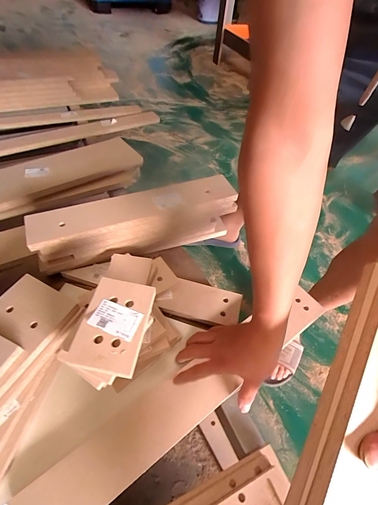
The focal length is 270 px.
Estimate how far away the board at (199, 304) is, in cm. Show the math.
Edges: (160, 295), (239, 316)
Physical size ≈ 17.1 cm
Size in pixels = √((239 - 160)² + (316 - 295)²) = 82 px
Depth = focal length × physical size / size in pixels = 270 × 17.1 / 82 = 56.3 cm
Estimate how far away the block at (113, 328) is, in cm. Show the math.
Edges: (121, 280), (94, 372)
Physical size ≈ 12.2 cm
Size in pixels = √((121 - 94)² + (372 - 280)²) = 96 px
Depth = focal length × physical size / size in pixels = 270 × 12.2 / 96 = 34.3 cm
